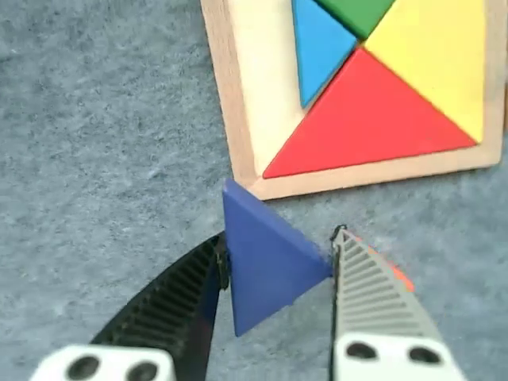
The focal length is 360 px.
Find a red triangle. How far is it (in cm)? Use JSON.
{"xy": [369, 118], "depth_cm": 15.7}
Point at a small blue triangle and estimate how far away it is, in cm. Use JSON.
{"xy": [325, 43], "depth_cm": 14.8}
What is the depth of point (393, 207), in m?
0.179
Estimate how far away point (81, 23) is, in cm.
15.7
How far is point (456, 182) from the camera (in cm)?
17.5
